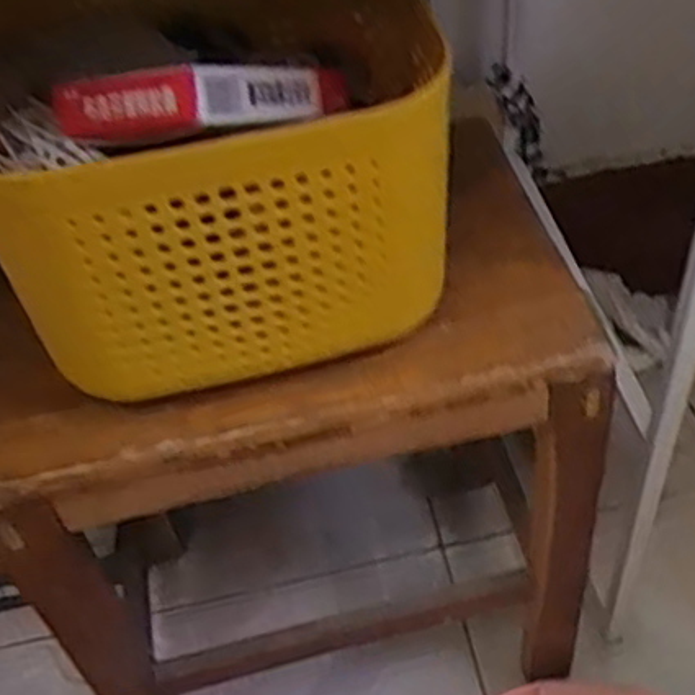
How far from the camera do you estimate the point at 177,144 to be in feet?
1.367

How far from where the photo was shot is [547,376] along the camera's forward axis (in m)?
0.517

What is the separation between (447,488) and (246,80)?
62.1 cm

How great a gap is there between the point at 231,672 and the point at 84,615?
0.143 metres

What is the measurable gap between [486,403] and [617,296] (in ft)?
1.910

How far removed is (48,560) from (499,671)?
16.90 inches

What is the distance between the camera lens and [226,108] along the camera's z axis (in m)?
0.423

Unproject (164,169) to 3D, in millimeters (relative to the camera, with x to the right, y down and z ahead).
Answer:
(-74, -72, 406)

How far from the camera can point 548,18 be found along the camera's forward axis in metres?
0.812

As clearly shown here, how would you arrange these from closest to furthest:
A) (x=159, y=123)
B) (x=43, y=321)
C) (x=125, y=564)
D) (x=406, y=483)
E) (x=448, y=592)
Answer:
1. (x=159, y=123)
2. (x=43, y=321)
3. (x=448, y=592)
4. (x=125, y=564)
5. (x=406, y=483)

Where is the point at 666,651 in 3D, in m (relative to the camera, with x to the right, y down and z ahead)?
(0.292, 0.278, 0.850)

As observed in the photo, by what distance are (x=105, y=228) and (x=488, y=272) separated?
0.781 feet

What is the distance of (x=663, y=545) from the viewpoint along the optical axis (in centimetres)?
92.8

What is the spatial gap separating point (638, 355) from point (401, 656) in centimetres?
45.9

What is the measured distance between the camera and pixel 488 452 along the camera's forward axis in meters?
0.961

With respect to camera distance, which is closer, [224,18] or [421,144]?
[421,144]

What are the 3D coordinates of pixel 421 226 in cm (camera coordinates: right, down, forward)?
(3.6, -5.8, 46.4)

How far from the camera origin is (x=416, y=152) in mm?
428

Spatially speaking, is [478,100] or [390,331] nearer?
[390,331]

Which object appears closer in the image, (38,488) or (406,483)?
(38,488)

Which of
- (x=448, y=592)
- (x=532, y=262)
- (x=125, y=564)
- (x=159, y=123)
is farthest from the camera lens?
(x=125, y=564)

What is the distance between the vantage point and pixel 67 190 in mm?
404

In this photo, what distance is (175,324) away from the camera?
0.470 m
